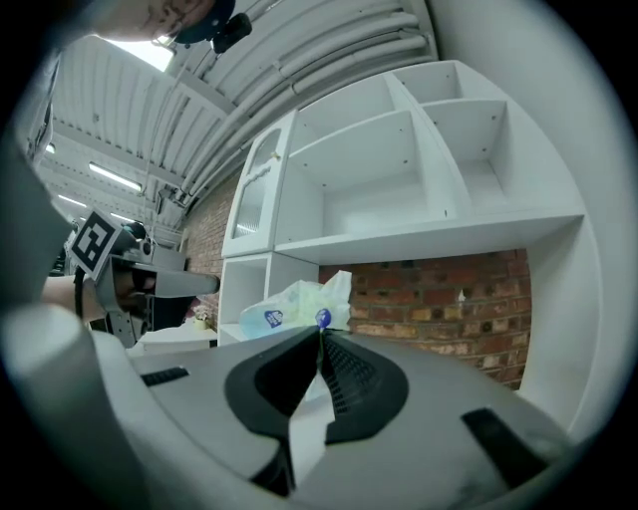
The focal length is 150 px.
Measured in 3D, the distance from point (333, 196) to point (347, 203) is 7.9 cm.
Measured in 3D, the distance from point (238, 139) to point (235, 211) is 123.8 cm.
Measured in 3D, the distance from point (208, 346) to point (357, 245) is 121.0 cm.
As far as I can tell, point (208, 346) is 81.9 cm from the camera.
Seen from the camera, point (357, 245) lies at a depth of 29.6 cm.
The additional distance from the camera to point (238, 139), beyond point (347, 203), is 59.6 cm.
